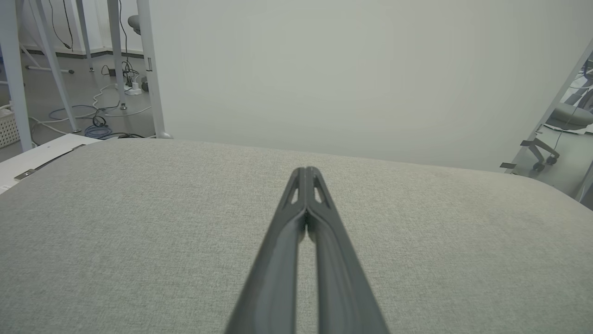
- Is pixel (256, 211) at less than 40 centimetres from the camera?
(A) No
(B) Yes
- (B) Yes
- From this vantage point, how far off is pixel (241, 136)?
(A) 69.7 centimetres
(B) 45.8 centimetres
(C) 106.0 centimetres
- (A) 69.7 centimetres
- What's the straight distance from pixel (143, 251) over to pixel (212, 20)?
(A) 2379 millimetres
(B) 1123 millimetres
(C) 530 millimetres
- (C) 530 millimetres
